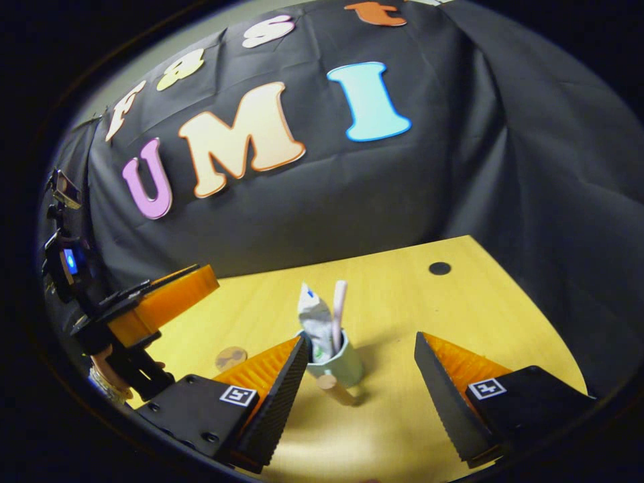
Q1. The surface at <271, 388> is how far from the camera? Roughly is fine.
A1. 78 millimeters.

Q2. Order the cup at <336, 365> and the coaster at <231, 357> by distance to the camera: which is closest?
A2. The cup.

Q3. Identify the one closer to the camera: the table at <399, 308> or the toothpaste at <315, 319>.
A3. The toothpaste.

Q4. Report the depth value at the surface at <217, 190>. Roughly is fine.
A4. 579 millimeters.

